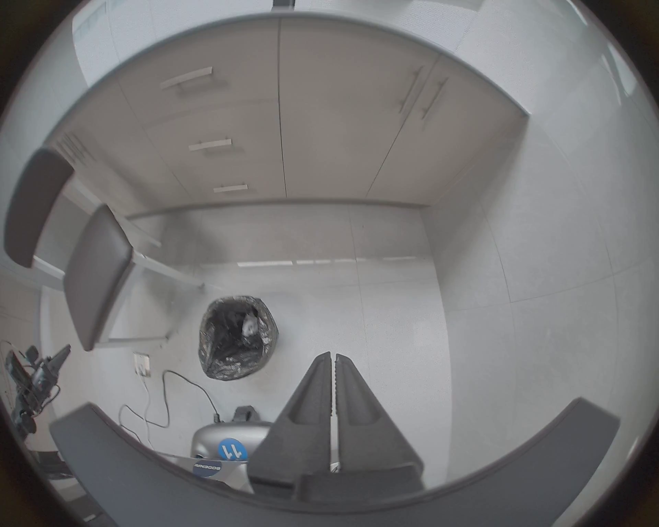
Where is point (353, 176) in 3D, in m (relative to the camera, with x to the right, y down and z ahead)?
(0.098, -0.356, 0.675)

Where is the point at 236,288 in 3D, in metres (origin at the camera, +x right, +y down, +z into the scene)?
(-0.419, 0.109, 0.740)

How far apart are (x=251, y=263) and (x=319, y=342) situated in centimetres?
47.3

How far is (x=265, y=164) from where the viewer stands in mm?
572

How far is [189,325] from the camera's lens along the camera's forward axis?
65.5 cm

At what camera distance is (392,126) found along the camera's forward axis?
1.476 ft

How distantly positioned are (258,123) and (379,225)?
29.42 inches

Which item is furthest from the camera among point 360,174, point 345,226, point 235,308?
point 345,226

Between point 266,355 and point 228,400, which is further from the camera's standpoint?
point 228,400

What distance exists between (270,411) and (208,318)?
0.485 metres

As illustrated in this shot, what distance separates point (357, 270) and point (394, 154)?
525 millimetres

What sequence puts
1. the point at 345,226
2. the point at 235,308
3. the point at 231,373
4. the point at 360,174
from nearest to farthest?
1. the point at 231,373
2. the point at 235,308
3. the point at 360,174
4. the point at 345,226

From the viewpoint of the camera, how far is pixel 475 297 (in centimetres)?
63.8

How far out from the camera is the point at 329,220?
35.85 inches

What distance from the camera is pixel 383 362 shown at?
2.348 feet

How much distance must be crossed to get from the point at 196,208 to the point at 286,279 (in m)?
0.679

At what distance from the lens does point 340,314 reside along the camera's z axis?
0.771m

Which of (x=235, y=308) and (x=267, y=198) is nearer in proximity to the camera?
(x=235, y=308)

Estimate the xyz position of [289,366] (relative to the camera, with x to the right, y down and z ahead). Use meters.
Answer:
(-0.167, 0.429, 0.669)

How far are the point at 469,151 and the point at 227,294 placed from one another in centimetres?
118.0

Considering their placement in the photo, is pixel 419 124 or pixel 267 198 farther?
pixel 267 198

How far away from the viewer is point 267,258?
804 mm

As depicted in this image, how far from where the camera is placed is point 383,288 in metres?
0.834
